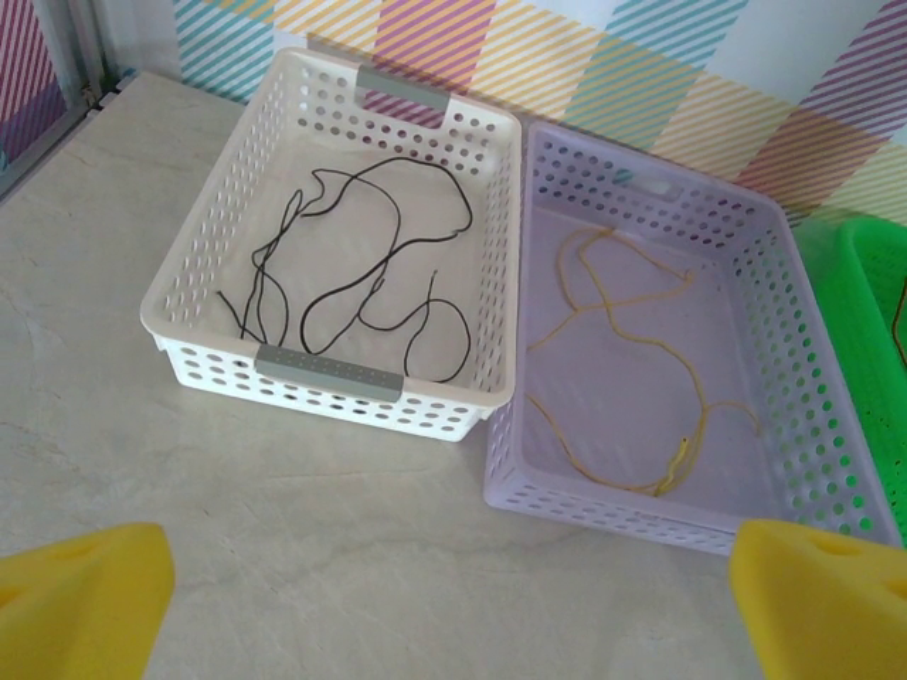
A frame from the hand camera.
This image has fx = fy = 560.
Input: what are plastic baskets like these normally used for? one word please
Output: storage
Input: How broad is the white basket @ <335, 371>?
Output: approx. 20.7 cm
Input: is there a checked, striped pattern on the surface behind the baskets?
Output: yes, there is
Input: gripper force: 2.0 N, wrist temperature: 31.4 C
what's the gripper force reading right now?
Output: 2.0 N
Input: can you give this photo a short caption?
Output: cords sorted into plastic baskets
